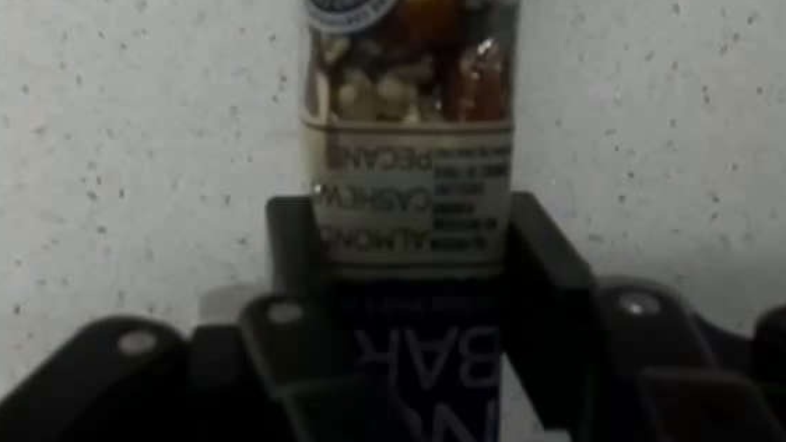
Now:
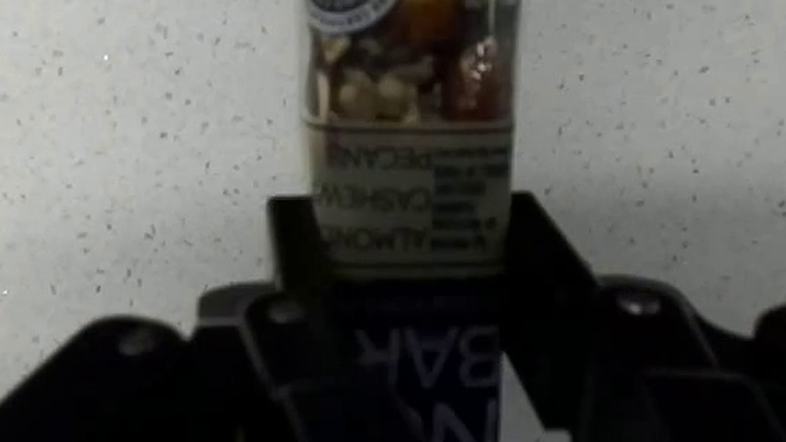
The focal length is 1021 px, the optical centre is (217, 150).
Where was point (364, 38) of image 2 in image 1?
moved
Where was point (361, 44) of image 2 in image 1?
moved
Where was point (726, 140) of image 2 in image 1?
out of view
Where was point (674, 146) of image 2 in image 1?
out of view
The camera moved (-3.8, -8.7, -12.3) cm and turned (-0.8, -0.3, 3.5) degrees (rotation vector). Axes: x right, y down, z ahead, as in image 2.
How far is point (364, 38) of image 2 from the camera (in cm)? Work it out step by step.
Same point in image 1: it moved, so can't triangulate
Depth by eye: about 14.3 cm
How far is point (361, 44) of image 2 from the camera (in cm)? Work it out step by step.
Same point in image 1: it moved, so can't triangulate
Depth by eye: about 14.4 cm
